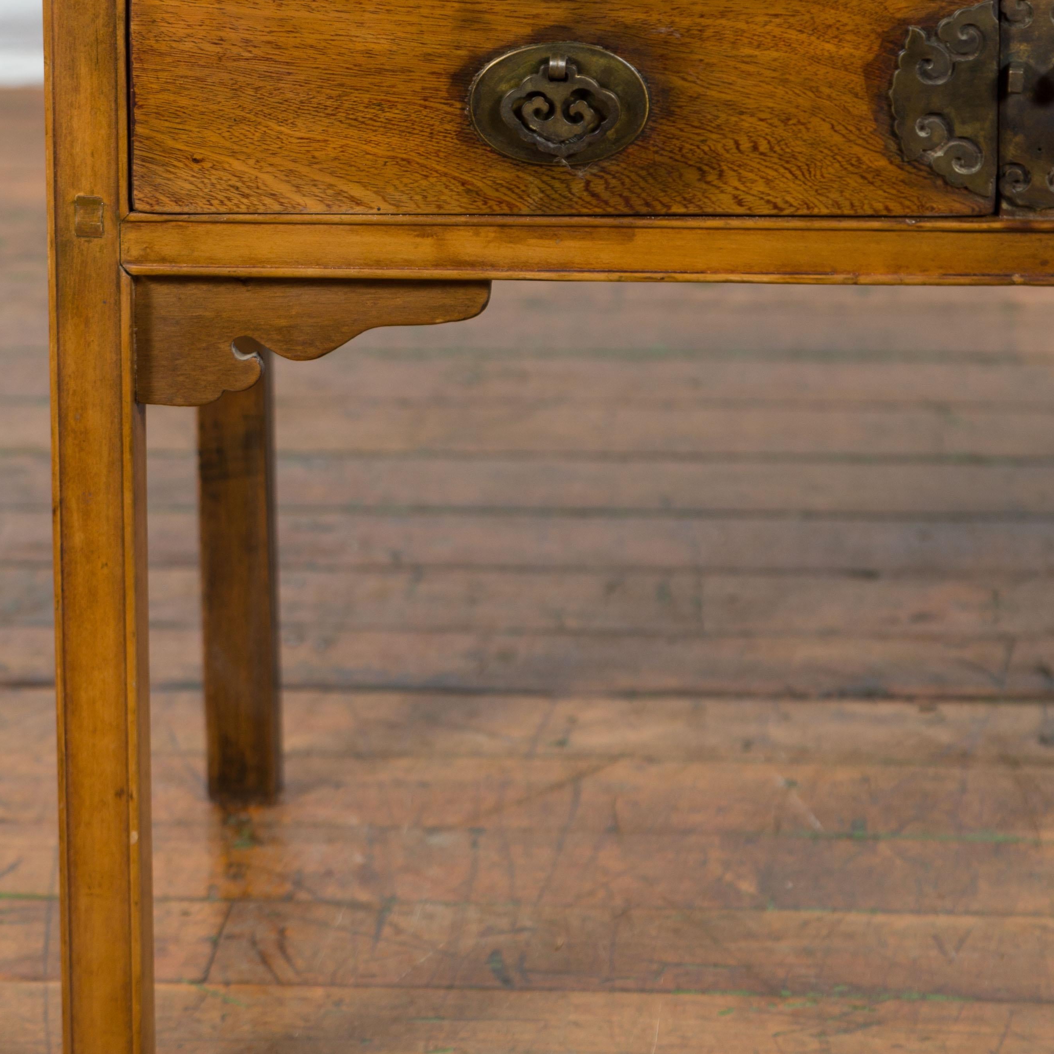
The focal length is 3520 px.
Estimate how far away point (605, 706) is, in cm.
195.3
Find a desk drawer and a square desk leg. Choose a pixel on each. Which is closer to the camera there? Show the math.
Desk drawer: at (434, 35), depth ≈ 143.6 cm
Square desk leg: at (239, 596), depth ≈ 182.9 cm
Depths: 143.6 < 182.9
Closer to the camera: desk drawer
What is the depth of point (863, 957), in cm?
169.9
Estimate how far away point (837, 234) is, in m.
1.448
